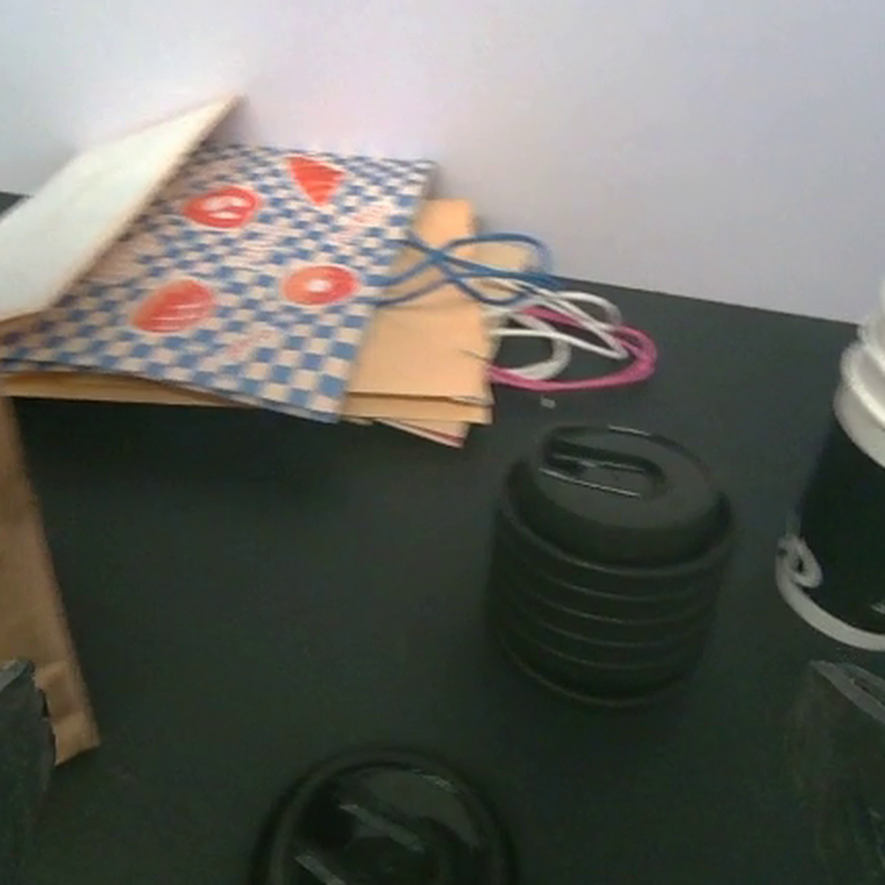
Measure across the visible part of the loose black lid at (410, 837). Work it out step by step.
Real size ≈ 7.4 cm
Edge pixels: (265, 837), (504, 837)
Apparent size = 504 − 265 = 239 px
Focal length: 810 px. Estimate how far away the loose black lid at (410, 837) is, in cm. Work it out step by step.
Distance from the camera = focal length × real size / apparent size = 810 × 7.4 / 239 = 25.1 cm
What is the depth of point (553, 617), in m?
0.287
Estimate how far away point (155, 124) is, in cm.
57.5
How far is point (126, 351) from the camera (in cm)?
38.8
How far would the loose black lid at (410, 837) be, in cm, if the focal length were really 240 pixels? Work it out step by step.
Distance from the camera = focal length × real size / apparent size = 240 × 7.4 / 239 = 7.4 cm
